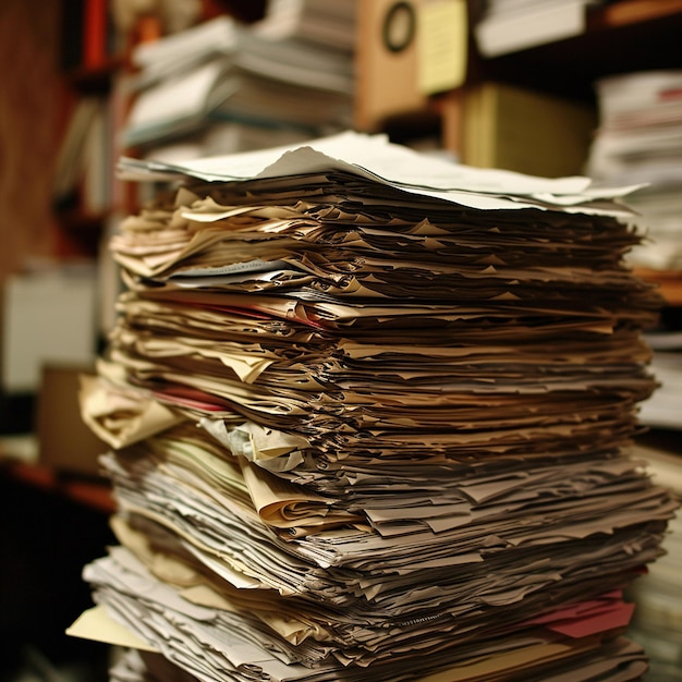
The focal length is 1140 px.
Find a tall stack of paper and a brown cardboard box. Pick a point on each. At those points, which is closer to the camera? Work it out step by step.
Tall stack of paper: pixel (375, 421), depth ≈ 65.3 cm
Brown cardboard box: pixel (65, 423), depth ≈ 141.8 cm
Compare the depths: 65.3 < 141.8
Closer: tall stack of paper
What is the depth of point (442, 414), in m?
0.674
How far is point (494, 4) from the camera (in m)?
1.005
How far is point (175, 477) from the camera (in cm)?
73.1
